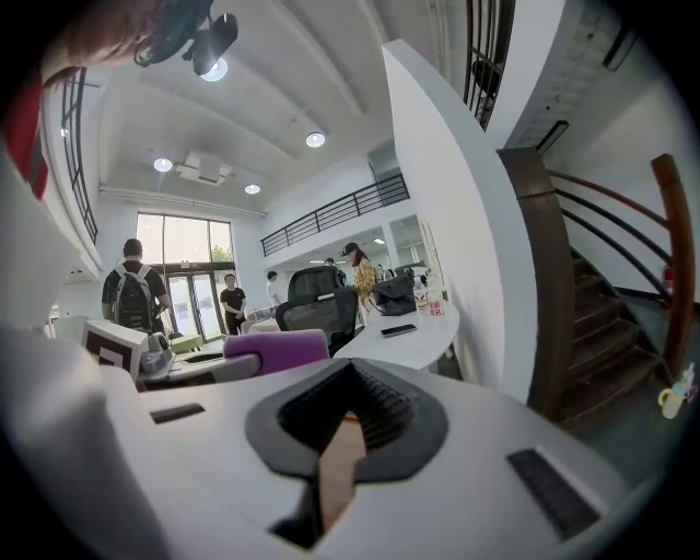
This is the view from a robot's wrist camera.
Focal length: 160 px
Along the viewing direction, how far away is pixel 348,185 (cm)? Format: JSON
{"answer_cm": 468.1}
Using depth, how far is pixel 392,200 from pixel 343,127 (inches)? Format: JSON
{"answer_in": 108.4}
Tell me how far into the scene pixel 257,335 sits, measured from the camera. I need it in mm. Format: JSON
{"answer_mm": 179}
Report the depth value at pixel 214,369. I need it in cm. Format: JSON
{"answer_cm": 12.9}
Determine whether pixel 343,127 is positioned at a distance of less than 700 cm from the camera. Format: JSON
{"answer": true}
